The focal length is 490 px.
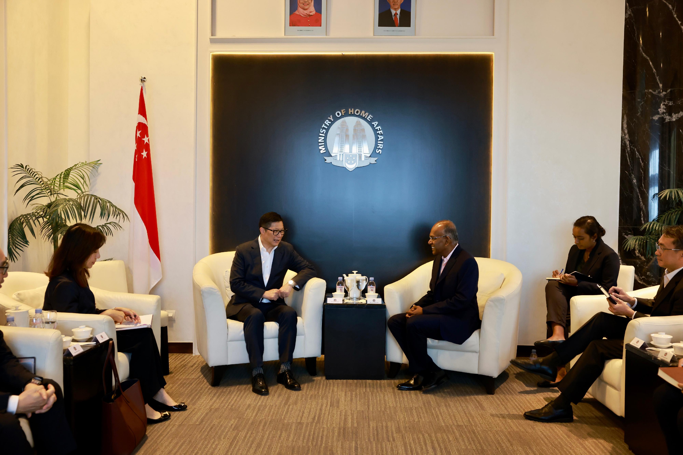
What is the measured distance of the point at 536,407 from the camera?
139 inches

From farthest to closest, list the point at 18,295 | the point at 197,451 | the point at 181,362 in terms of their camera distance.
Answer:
the point at 181,362, the point at 18,295, the point at 197,451

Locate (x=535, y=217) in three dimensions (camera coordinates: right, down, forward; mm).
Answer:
(1910, -98, 4820)

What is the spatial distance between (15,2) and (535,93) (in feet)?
15.7

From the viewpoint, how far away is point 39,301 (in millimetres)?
3549

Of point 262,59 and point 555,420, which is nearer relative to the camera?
point 555,420

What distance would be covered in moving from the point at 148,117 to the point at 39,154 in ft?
3.39

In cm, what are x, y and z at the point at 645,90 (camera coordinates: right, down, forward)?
(301, -136, 485)

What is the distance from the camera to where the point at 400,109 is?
4887mm

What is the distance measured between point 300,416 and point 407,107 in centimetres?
307

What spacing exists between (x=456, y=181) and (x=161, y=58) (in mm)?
3170

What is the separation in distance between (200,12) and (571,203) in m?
4.09

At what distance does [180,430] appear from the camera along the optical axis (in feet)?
10.2

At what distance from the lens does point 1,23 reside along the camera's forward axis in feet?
12.4

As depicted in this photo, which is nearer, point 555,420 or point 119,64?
point 555,420

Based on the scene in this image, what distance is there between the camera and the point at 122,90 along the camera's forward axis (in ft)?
16.0

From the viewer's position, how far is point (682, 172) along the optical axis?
4.79 meters

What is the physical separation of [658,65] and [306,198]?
3.70 metres

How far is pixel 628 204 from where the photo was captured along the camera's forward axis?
4875 millimetres

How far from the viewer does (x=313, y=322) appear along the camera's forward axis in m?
4.14

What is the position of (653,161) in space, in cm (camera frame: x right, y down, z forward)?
(309, -66, 485)

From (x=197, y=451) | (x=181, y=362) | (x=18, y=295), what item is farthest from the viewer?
(x=181, y=362)

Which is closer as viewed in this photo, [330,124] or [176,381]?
[176,381]
